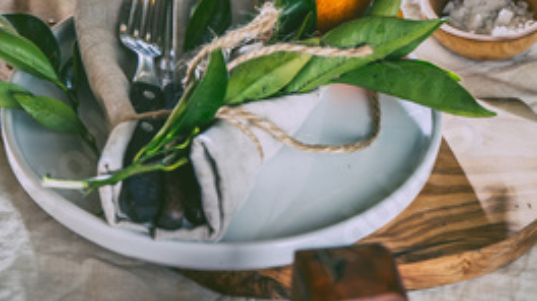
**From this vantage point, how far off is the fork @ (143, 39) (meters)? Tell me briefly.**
The fork @ (143, 39) is at a depth of 1.090 meters.

